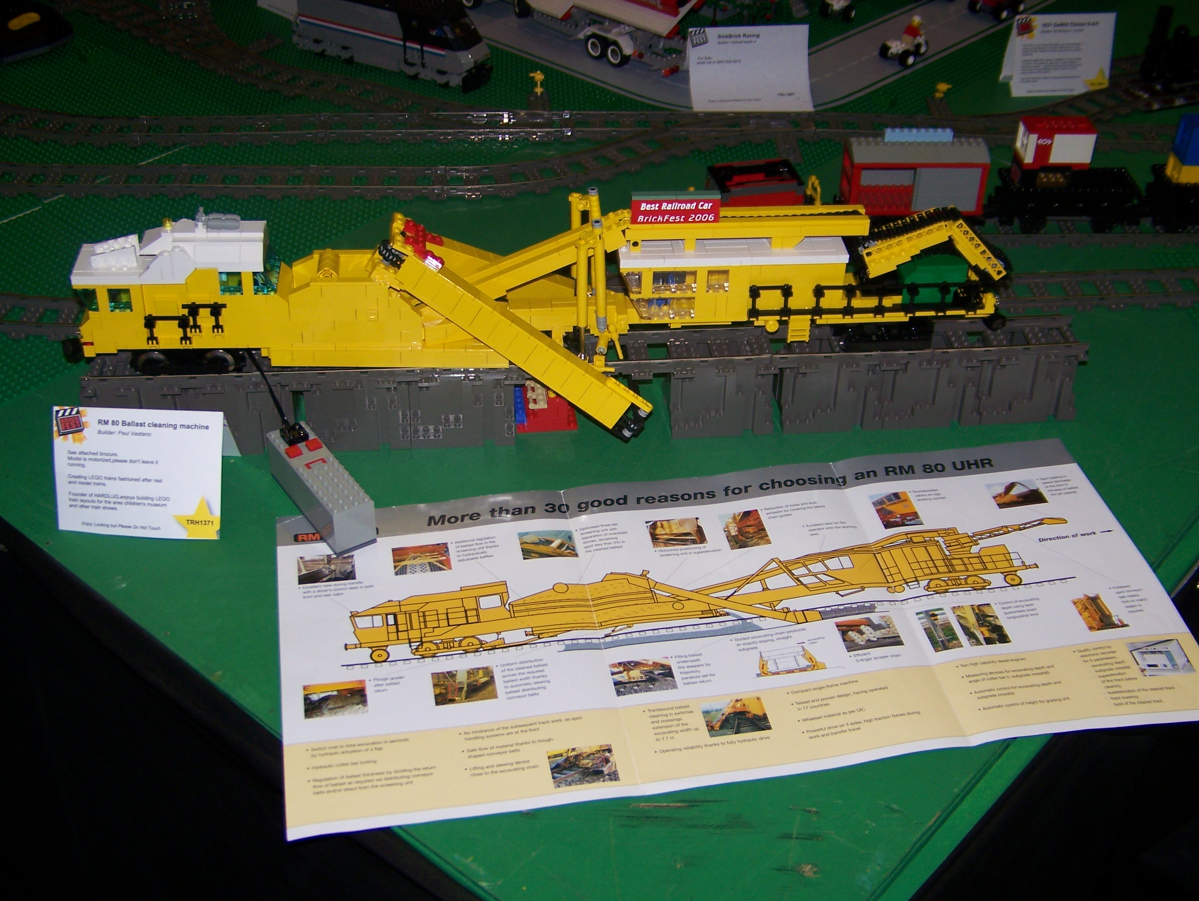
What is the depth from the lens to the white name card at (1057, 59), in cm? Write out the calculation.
Edge pixels: (1004, 56), (1111, 55)
Physical size parallel to the image plane ≈ 13.0 cm
Size in pixels = √((1111 − 1004)² + (56 − 55)²) = 107 px
Focal length ≈ 1380 px
Distance from the camera = focal length × physical size / size in pixels = 1380 × 13.0 / 107 = 167.7 cm
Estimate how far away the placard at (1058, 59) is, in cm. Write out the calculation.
Edge pixels: (1004, 56), (1111, 55)
Physical size parallel to the image plane ≈ 12.9 cm
Size in pixels = √((1111 − 1004)² + (56 − 55)²) = 107 px
Distance from the camera = focal length × physical size / size in pixels = 1380 × 12.9 / 107 = 166.4 cm
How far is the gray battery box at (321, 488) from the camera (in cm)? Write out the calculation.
Edge pixels: (277, 429), (366, 544)
Physical size parallel to the image plane ≈ 10.7 cm
Size in pixels = √((366 − 277)² + (544 − 429)²) = 145 px
Distance from the camera = focal length × physical size / size in pixels = 1380 × 10.7 / 145 = 101.8 cm
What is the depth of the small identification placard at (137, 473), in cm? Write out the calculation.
Edge pixels: (54, 469), (221, 469)
Physical size parallel to the image plane ≈ 12.2 cm
Size in pixels = 221 − 54 = 167 px
Distance from the camera = focal length × physical size / size in pixels = 1380 × 12.2 / 167 = 100.8 cm
